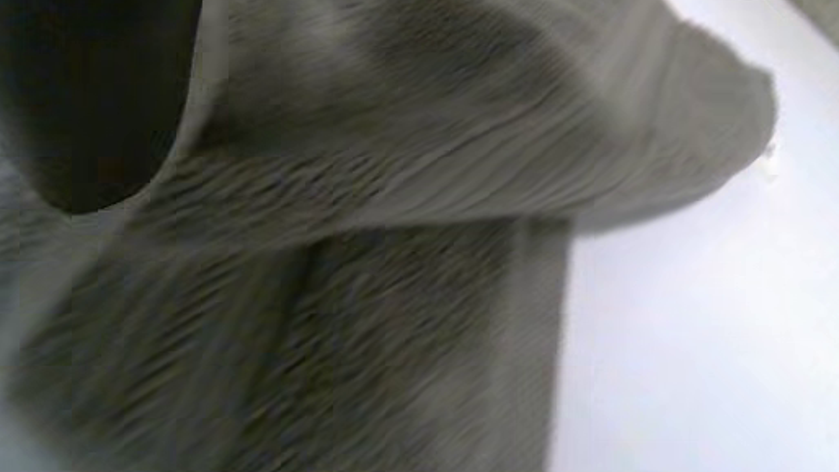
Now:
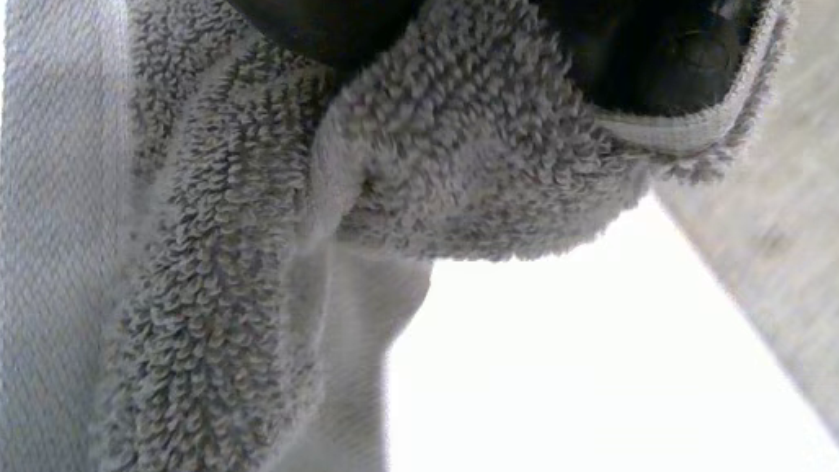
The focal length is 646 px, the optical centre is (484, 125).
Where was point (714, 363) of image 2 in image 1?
[834, 91]
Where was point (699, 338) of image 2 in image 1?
[814, 70]
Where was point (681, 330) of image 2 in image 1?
[797, 63]
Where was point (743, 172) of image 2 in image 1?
out of view
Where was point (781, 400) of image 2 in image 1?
out of view
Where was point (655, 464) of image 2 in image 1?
[820, 180]
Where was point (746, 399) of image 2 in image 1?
out of view
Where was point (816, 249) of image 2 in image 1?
out of view
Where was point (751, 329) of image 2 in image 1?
out of view
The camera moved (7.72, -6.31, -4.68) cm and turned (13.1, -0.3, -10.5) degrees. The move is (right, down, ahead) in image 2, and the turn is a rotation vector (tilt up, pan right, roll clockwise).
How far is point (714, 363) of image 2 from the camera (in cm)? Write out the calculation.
Match in image 1: (834, 91)
Lens distortion: small
With the camera's turn undone = (834, 91) rotated by (-13.1, 0.3, 10.5) degrees = (834, 306)
Shift in x = 834 - 714 = 120 px
Pixels from centre = 834 - 484 = 350 px
Depth = (focal length * move right - pixels from centre * move ahead) / shift = (646 * 7.72 - 350 * (-4.68)) / 120 = (4987.12 - (-1638)) / 120 = 6625.12 / 120 = 55.2 cm
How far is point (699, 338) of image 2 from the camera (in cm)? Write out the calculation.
Match in image 1: (814, 70)
Lens distortion: small
With the camera's turn undone = (814, 70) rotated by (-13.1, 0.3, 10.5) degrees = (815, 281)
Shift in x = 815 - 699 = 116 px
Pixels from centre = 815 - 484 = 331 px
Depth = (focal length * move right - pixels from centre * move ahead) / shift = (646 * 7.72 - 331 * (-4.68)) / 116 = (4987.12 - (-1549.08)) / 116 = 6536.2 / 116 = 56.3 cm
